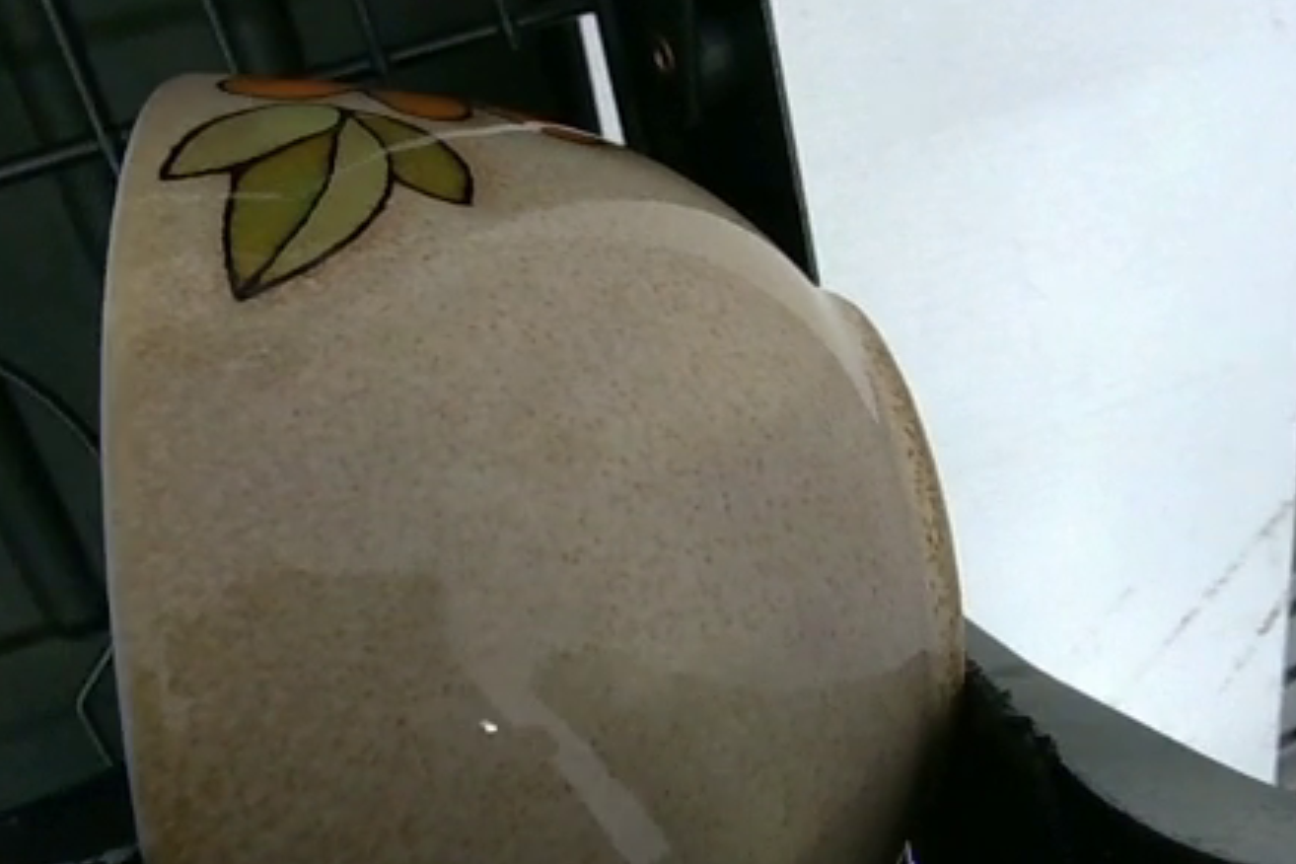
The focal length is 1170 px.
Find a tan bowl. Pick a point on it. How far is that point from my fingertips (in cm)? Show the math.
Where the fingertips would meet: pixel (666, 582), depth ≈ 14.9 cm
Tan bowl: pixel (531, 578), depth ≈ 8.2 cm
Forward = object depth - fingertip depth = 8.2 - 14.9 = -6.7 cm
Right of the fingertips ≈ -0.9 cm
Down from the fingertips ≈ -0.8 cm
Total distance = √(forward² + right² + down²) = √((-6.7)² + (-0.9)² + (-0.8)²) = 6.8 cm
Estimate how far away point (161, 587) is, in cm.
7.4
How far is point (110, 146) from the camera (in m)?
0.167
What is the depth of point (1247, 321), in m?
0.307
